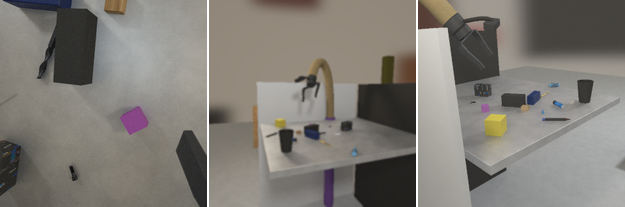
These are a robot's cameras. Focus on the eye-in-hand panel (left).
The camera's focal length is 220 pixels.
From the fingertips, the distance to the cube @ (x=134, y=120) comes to 17.6 cm.
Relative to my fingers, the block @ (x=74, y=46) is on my left.
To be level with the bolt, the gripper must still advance 11.5 cm.
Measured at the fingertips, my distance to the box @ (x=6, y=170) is 28.9 cm.
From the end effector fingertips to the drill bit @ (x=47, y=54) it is 24.4 cm.
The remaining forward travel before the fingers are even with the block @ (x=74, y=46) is 18.1 cm.
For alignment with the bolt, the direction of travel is left.
